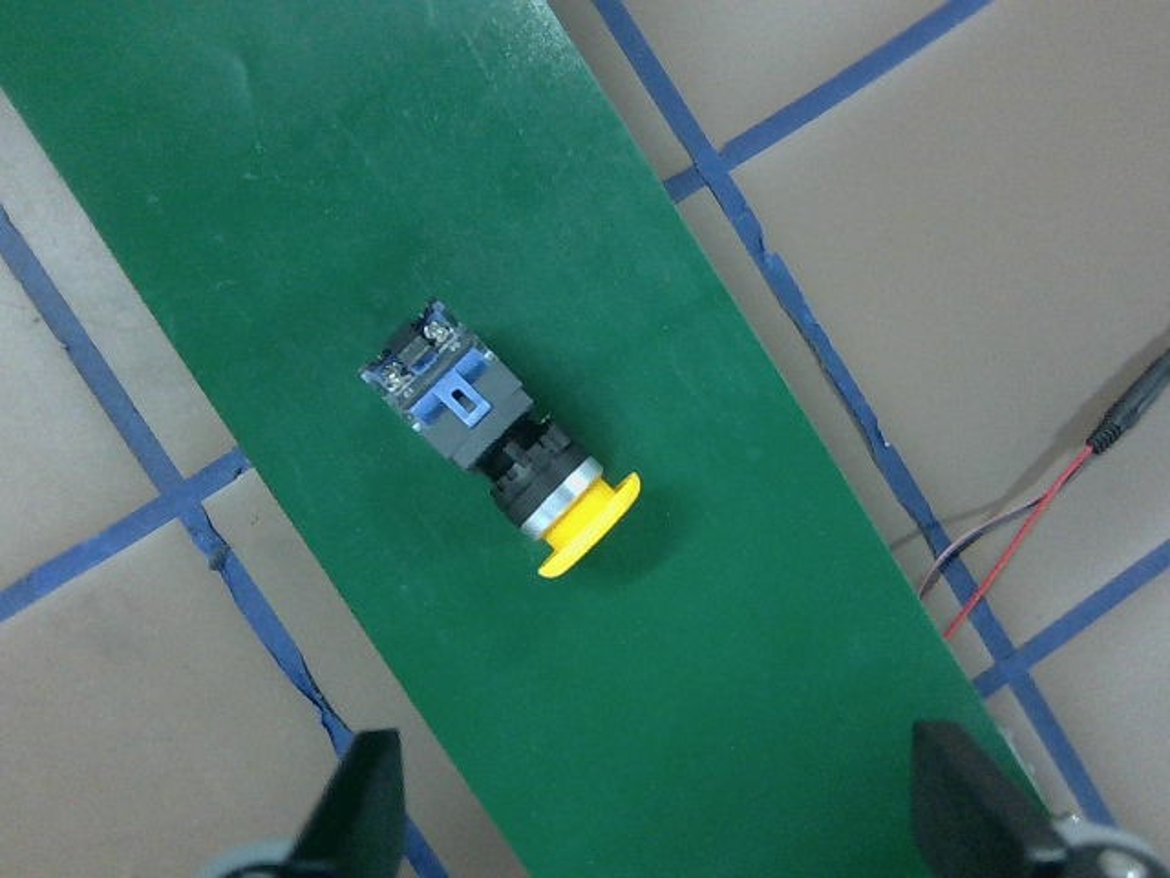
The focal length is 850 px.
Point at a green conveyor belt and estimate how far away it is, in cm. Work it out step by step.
Location: (691, 705)
Edges: (307, 542), (712, 273)
Size in the image = √((712 - 307)² + (542 - 273)²) = 486 px
True size ≈ 14.4 cm
Depth = focal length · true size / size in the image = 850 · 14.4 / 486 = 25.2 cm
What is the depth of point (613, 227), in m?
0.253
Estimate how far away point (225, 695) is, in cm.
31.4
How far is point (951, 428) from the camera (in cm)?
33.5
